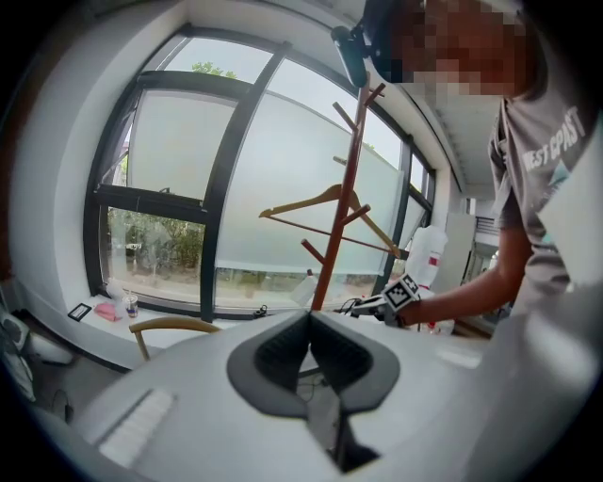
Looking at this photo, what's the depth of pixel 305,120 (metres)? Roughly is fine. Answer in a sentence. Pixel 305,120 appears at a camera distance of 0.87 metres.
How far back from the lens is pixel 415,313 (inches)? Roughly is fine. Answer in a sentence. The range from the camera to pixel 415,313 is 12 inches.
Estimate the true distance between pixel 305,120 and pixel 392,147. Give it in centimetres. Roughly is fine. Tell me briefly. Straight-line distance, pixel 305,120 to pixel 392,147: 114 centimetres.
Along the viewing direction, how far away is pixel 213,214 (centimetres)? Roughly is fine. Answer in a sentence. The z-distance from the camera to pixel 213,214 is 68 centimetres.
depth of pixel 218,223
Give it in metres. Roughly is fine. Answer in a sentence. The z-distance from the camera to pixel 218,223 is 0.70 metres.
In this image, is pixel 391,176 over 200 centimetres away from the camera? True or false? False
